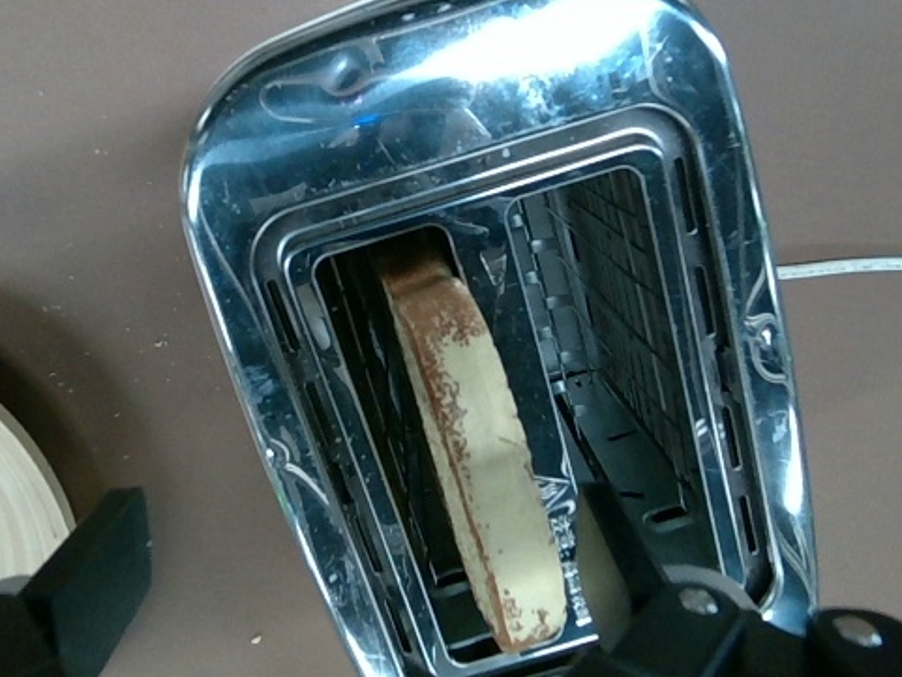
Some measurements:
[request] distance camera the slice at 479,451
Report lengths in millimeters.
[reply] The distance between the lens and the slice at 479,451 is 165 mm.
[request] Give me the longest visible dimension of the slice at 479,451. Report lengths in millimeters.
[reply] The length of the slice at 479,451 is about 104 mm.
